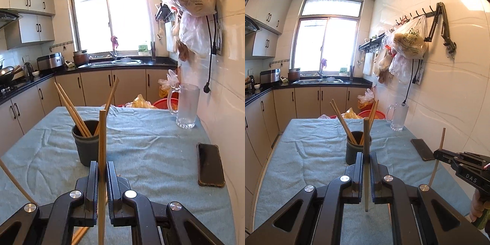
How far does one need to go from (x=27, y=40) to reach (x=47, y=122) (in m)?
1.466

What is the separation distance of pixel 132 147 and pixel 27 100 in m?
1.232

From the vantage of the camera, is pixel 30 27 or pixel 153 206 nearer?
pixel 153 206

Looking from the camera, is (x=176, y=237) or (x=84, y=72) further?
(x=84, y=72)

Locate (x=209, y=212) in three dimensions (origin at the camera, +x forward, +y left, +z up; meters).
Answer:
(0.229, -0.197, -0.188)

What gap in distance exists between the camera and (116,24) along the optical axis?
176.7cm

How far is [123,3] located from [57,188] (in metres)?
2.280

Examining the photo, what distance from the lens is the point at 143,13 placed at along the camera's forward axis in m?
1.625

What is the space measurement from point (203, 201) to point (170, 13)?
64.63 inches

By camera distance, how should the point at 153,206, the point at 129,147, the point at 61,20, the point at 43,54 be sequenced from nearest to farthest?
the point at 153,206 → the point at 129,147 → the point at 61,20 → the point at 43,54

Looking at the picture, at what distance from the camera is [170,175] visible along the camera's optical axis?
1.104 feet

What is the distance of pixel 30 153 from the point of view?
1.339ft

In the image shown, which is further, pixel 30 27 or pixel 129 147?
pixel 30 27

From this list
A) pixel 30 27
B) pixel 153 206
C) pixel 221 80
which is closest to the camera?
pixel 153 206

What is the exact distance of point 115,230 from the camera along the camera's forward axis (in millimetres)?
219

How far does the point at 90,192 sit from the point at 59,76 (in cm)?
180.1

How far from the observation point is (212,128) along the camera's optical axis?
0.631 metres

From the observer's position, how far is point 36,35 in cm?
143.8

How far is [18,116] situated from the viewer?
3.515 ft

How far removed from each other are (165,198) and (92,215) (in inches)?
10.60

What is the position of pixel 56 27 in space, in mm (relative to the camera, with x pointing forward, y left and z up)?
(1739, 955, 1510)

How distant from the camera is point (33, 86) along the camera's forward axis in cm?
125.2

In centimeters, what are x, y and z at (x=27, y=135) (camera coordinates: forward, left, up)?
(50.3, 38.3, -5.0)
